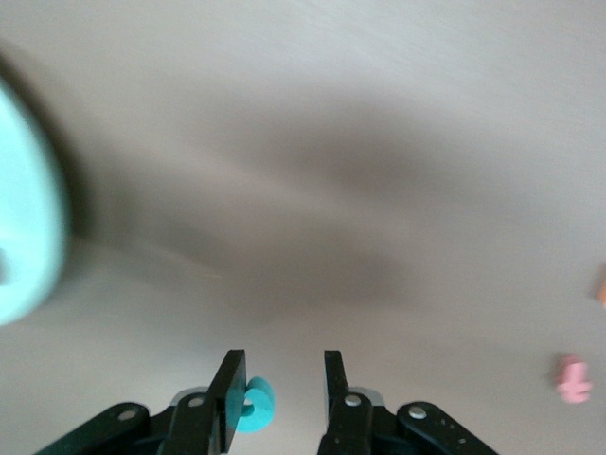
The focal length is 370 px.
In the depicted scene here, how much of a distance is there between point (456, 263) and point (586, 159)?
8.2cm

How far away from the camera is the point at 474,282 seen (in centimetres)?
21.5

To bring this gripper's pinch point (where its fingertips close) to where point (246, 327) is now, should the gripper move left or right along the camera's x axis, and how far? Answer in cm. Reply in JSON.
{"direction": "left", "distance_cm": 3.0}

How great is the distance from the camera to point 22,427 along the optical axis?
315 mm

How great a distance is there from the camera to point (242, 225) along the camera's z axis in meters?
0.217

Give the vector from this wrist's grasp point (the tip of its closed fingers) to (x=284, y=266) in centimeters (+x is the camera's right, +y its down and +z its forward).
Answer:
(-0.3, -4.1, 6.1)

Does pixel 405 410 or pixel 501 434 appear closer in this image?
pixel 405 410

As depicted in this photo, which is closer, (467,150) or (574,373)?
(467,150)

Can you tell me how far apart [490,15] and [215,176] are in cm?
15.5

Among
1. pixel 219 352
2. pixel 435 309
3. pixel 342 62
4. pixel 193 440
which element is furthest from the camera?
pixel 219 352

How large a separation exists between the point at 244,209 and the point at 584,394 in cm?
24.4

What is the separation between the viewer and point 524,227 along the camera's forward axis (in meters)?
0.199

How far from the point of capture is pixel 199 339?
0.838ft

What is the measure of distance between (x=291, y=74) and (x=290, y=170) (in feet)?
0.159

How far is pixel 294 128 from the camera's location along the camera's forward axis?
19.1 centimetres

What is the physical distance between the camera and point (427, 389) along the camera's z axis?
0.823 feet

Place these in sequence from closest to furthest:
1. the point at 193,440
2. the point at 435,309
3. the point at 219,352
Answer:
the point at 193,440 → the point at 435,309 → the point at 219,352

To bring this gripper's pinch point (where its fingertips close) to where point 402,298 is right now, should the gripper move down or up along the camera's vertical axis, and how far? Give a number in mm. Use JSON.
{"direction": "up", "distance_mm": 22}

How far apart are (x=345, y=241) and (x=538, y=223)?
0.345ft

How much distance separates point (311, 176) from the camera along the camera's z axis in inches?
7.91

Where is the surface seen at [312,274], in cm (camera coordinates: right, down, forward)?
(0.4, 2.6, 22.5)

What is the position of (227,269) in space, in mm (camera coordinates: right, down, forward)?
(-49, 24, 230)

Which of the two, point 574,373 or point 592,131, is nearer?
point 592,131

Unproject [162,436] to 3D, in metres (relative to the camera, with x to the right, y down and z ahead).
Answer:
(-0.041, 0.058, 0.103)

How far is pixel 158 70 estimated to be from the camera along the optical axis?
0.187m

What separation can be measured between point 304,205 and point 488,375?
0.168 m

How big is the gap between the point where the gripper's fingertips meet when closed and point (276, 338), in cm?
8.5
